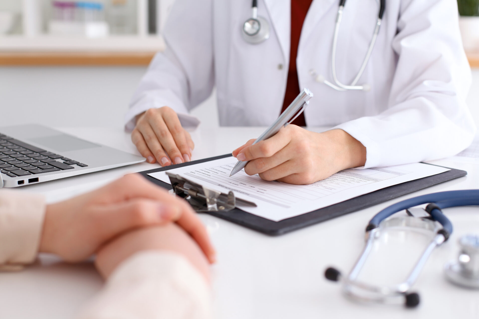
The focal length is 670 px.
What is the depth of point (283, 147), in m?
0.707
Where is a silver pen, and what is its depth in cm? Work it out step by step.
Pixel: (281, 122)
Edge pixels: (229, 175), (310, 91)
Apparent size = √((310 − 229)² + (175 − 91)²) = 117 px
True size ≈ 11.9 cm
Depth = focal length × true size ÷ apparent size = 670 × 11.9 ÷ 117 = 68.1 cm
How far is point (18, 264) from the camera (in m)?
0.532
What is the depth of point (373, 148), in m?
0.782
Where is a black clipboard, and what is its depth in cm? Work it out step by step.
Pixel: (316, 213)
Edge pixels: (139, 173), (465, 173)
Apparent size = 465 − 139 = 326 px
True size ≈ 30.6 cm
Depth = focal length × true size ÷ apparent size = 670 × 30.6 ÷ 326 = 62.9 cm
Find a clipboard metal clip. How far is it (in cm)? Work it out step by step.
Pixel: (204, 195)
Edge pixels: (166, 173), (255, 206)
Apparent size = √((255 − 166)² + (206 − 173)²) = 95 px
True size ≈ 9.1 cm
Depth = focal length × true size ÷ apparent size = 670 × 9.1 ÷ 95 = 64.2 cm
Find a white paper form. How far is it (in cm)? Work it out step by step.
Pixel: (297, 195)
Edge pixels: (148, 174), (448, 169)
Apparent size = √((448 − 148)² + (174 − 169)²) = 300 px
True size ≈ 31.6 cm
Depth = focal length × true size ÷ apparent size = 670 × 31.6 ÷ 300 = 70.6 cm
